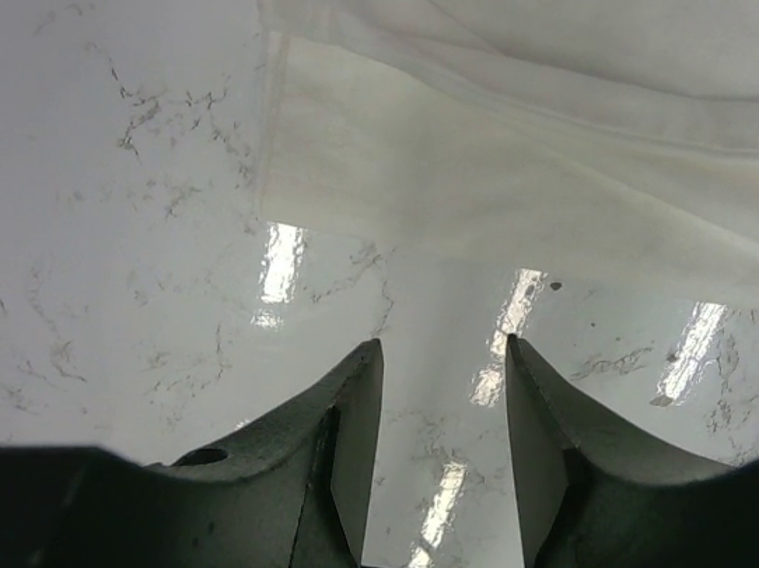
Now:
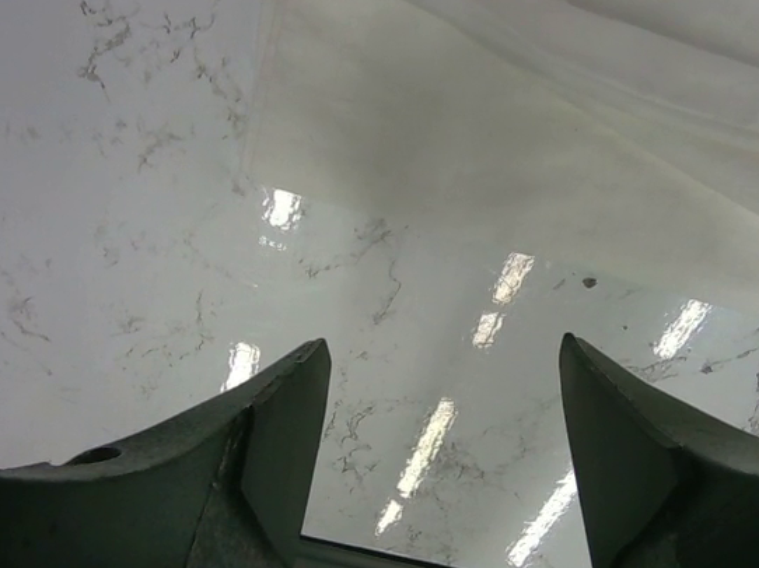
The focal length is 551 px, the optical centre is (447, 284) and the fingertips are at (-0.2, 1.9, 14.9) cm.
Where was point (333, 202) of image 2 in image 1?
[330, 233]
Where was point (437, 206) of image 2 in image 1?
[418, 229]
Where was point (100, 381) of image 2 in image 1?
[130, 416]
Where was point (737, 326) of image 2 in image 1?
[691, 315]
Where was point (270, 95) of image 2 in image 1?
[275, 146]
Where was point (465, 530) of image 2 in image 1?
[473, 540]
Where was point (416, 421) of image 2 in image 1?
[417, 432]
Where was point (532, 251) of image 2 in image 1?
[502, 261]
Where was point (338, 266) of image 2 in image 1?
[337, 290]
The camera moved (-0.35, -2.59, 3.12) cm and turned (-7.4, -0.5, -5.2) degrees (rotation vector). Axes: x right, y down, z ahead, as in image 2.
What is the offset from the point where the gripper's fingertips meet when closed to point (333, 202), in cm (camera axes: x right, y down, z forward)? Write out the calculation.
Match in image 1: (330, 233)
Lens distortion: small
With the camera's turn undone = (330, 233) rotated by (7.4, 0.5, 5.2) degrees = (341, 150)
Shift in y = 150 - 202 = -52 px
Pixels from centre = 150 - 284 = -134 px
Depth = (focal length · move down - pixels from centre · move ahead) / shift = (551 · (-2.59) - (-134) · 3.12) / (-52) = (-1427.09 - (-418.08)) / (-52) = -1009.01 / (-52) = 19.4 cm
Right of the camera = (x - centre x) · depth / focal length = (333 - 447) · 19.4 / 551 = -4.0 cm
Down from the camera = (y - centre y) · depth / focal length = (202 - 284) · 19.4 / 551 = -2.9 cm
Offset = (right, down, depth) - fingertips = (-4.0, -2.9, 19.4) - (-0.2, 1.9, 14.9) = (-3.8, -4.8, 4.5) cm
Between the fingers? no
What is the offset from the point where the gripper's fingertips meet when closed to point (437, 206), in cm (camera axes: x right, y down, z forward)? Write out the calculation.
Match in image 1: (418, 229)
Lens distortion: small
With the camera's turn undone = (418, 229) rotated by (7.4, 0.5, 5.2) degrees = (431, 154)
Shift in y = 154 - 206 = -52 px
Pixels from centre = 154 - 284 = -130 px
Depth = (focal length · move down - pixels from centre · move ahead) / shift = (551 · (-2.59) - (-130) · 3.12) / (-52) = (-1427.09 - (-405.6)) / (-52) = -1021.49 / (-52) = 19.6 cm
Right of the camera = (x - centre x) · depth / focal length = (437 - 447) · 19.6 / 551 = -0.4 cm
Down from the camera = (y - centre y) · depth / focal length = (206 - 284) · 19.6 / 551 = -2.8 cm
Offset = (right, down, depth) - fingertips = (-0.4, -2.8, 19.6) - (-0.2, 1.9, 14.9) = (-0.2, -4.7, 4.7) cm
Between the fingers? no
